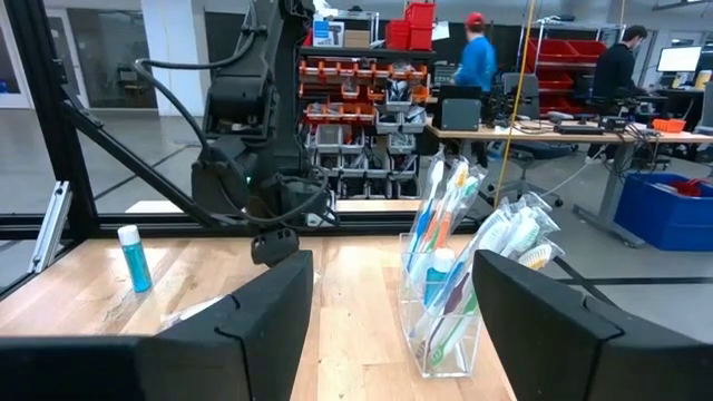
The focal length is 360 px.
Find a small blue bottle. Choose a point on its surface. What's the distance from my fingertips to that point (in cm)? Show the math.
Where the fingertips would meet: at (393, 263), depth ≈ 10.9 cm
Small blue bottle: at (129, 238), depth ≈ 47.0 cm
Ahead = object depth - fingertip depth = 47.0 - 10.9 = 36.1 cm
Right of the fingertips ≈ -31.1 cm
Down from the fingertips ≈ 3.0 cm
Straight-line distance = √(ahead² + right² + down²) = √(36.1² + (-31.1)² + 3.0²) = 47.7 cm
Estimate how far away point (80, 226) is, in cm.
61.6
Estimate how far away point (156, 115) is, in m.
5.35
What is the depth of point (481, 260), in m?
0.10
